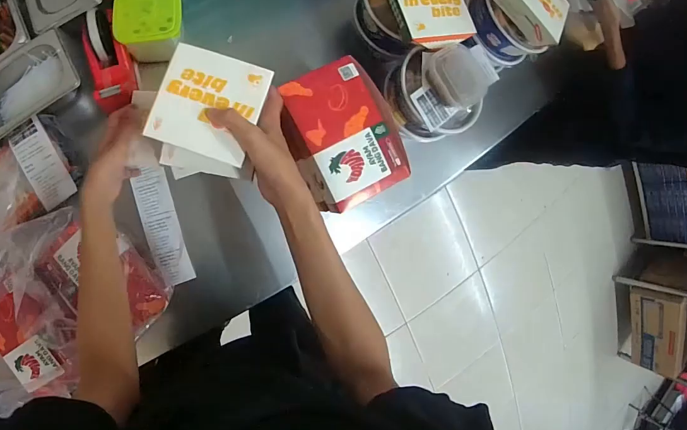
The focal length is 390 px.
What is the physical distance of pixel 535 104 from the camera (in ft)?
2.328

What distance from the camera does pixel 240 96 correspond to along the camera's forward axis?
1.229 feet

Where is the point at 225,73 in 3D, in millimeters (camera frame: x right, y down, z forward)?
(-116, -147, 371)

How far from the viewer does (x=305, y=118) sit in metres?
0.468

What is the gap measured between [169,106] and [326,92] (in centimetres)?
19.9

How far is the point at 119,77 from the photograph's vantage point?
0.452 metres

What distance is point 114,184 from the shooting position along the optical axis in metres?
0.386

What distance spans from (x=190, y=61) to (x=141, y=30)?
0.140 m

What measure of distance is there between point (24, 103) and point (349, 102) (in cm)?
48.1

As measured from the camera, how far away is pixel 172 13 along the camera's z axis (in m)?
0.428

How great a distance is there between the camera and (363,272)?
145.8cm

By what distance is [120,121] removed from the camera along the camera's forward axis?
0.427m

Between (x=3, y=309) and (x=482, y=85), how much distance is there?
706 millimetres

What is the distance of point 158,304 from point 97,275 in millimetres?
148

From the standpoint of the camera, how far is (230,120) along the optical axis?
1.198ft

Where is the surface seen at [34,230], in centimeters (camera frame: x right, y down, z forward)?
(-36.8, 2.3, 36.2)

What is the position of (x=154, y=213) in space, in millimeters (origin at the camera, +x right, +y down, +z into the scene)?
(-272, -1, 520)

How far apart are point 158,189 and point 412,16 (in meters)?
0.430
